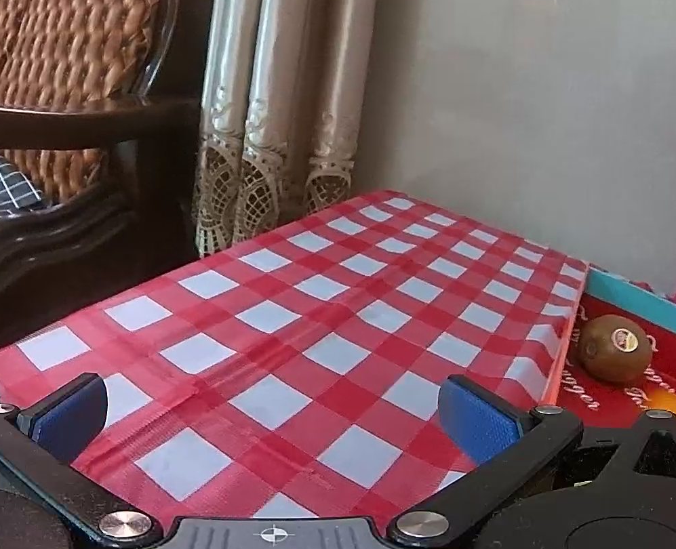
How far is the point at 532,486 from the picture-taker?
0.254 ft

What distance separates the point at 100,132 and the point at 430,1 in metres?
0.470

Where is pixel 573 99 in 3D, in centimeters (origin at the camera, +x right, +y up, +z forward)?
(30.1, 21.2, 55.9)

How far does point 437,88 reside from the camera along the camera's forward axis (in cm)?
64.4

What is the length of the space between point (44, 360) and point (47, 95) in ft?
2.375

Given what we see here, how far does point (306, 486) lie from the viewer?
0.216 meters

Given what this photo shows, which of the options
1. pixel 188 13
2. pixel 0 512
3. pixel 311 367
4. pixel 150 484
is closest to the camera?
pixel 0 512

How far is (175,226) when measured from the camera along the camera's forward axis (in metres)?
0.747

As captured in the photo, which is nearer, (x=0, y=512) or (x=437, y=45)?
(x=0, y=512)

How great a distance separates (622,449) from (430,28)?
65.7cm

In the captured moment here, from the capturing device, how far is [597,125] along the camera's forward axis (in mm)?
553

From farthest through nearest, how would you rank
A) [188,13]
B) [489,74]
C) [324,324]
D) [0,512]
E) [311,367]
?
[188,13] > [489,74] > [324,324] > [311,367] > [0,512]

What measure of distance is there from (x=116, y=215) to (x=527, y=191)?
0.579 m

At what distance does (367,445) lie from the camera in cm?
24.8

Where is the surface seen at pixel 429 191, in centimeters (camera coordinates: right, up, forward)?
(12.9, 11.4, 69.4)

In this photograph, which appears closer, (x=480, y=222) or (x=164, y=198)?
(x=480, y=222)

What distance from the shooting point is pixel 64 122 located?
51.1 cm

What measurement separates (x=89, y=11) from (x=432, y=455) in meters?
0.856

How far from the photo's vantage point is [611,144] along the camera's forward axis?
549 mm

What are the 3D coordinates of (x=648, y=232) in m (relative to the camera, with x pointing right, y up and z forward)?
(0.394, 0.048, 0.551)

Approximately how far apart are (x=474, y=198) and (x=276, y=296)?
394 millimetres

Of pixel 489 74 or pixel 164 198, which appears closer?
pixel 489 74

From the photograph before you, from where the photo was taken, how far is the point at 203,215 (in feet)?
2.260
